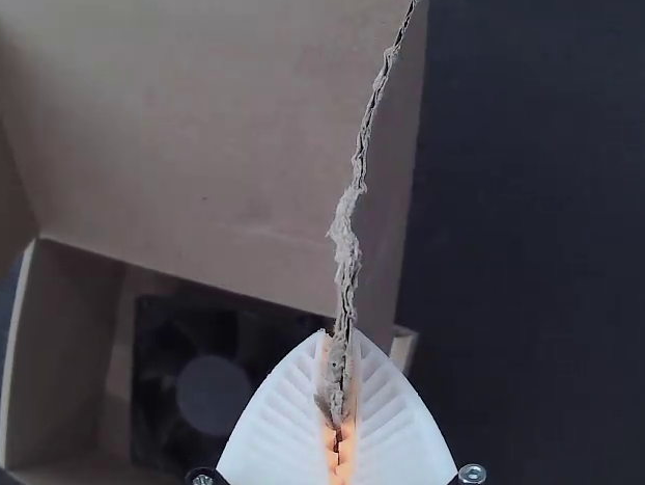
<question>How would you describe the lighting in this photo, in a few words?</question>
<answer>Dim, with muted colours</answer>
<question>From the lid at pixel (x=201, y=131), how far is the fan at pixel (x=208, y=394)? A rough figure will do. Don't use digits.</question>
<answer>fourteen centimetres</answer>
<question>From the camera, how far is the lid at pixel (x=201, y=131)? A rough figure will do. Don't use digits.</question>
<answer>eighteen centimetres</answer>
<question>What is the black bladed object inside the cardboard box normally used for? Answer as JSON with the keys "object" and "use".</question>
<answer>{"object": "fan", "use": "moving air to cool things"}</answer>
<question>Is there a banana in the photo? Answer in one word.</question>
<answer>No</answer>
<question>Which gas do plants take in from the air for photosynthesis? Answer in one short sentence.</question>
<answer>Plants take in carbon dioxide for photosynthesis.</answer>
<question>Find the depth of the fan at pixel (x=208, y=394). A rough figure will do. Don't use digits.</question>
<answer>twenty-six centimetres</answer>
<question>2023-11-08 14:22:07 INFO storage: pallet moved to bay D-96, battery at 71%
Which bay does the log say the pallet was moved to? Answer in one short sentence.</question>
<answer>The pallet was moved to bay D-96.</answer>
